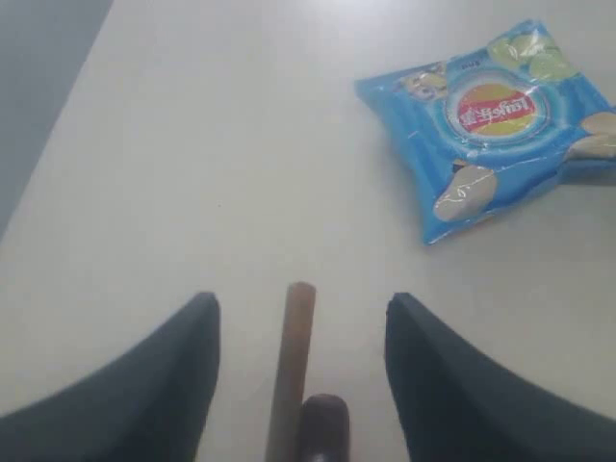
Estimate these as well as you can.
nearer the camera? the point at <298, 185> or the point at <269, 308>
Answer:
Closer: the point at <269, 308>
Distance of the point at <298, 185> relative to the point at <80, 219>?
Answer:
approx 15.6 cm
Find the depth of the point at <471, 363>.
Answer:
Maybe 8.3 cm.
